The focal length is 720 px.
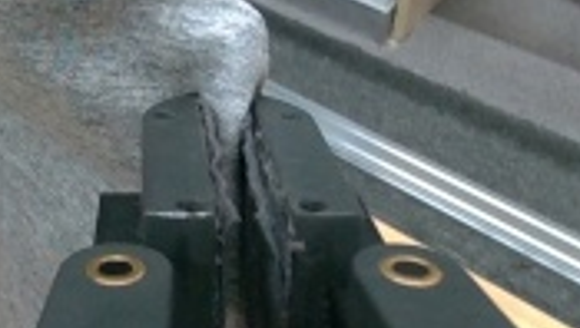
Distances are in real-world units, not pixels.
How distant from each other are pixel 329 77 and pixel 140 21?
136.8 cm

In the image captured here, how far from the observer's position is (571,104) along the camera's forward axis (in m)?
1.447

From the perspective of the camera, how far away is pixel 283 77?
1455 millimetres

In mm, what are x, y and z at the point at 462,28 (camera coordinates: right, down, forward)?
(357, -291, 1594)

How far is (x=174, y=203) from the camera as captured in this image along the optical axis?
0.263ft

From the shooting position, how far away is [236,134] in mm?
105

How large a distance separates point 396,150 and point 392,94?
0.151 metres

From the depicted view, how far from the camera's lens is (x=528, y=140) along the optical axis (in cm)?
137.4

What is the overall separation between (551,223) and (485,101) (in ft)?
0.948

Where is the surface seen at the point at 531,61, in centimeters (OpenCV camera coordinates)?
(47.3, -20.9, 152.9)

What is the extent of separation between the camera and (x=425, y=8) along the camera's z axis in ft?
5.270

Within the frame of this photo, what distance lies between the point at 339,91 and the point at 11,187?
1292mm

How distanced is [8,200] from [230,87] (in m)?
0.083

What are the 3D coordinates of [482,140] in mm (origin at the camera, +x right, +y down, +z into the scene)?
(335, -45, 1367)

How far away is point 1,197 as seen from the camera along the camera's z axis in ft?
0.535

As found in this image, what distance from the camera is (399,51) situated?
153.0 centimetres

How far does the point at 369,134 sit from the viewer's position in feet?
4.451
